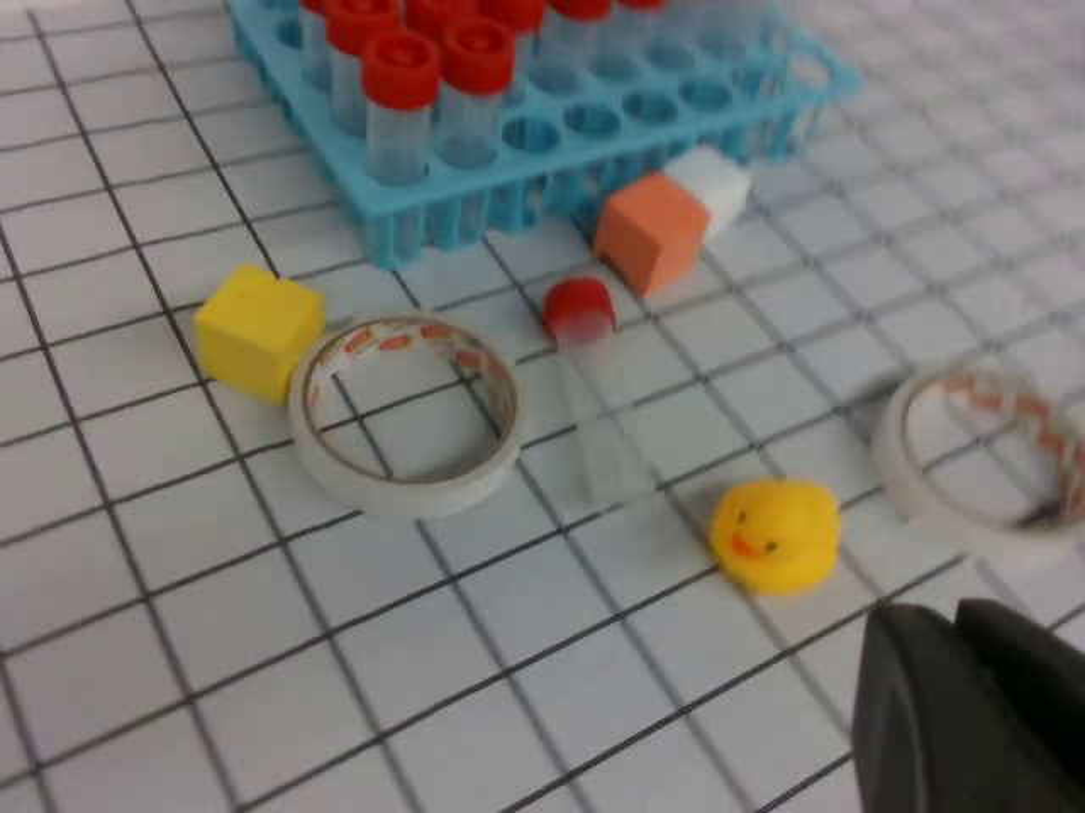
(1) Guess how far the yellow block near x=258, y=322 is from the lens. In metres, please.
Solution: ~0.392 metres.
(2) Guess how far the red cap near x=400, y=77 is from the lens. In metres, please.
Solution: ~0.380 metres.
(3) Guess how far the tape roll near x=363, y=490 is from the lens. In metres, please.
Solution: ~0.377 metres.
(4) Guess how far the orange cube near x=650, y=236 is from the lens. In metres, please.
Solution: ~0.450 metres.
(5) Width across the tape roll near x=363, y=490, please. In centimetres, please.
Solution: ~8.8 centimetres.
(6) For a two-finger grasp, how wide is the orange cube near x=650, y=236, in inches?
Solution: ~1.9 inches.
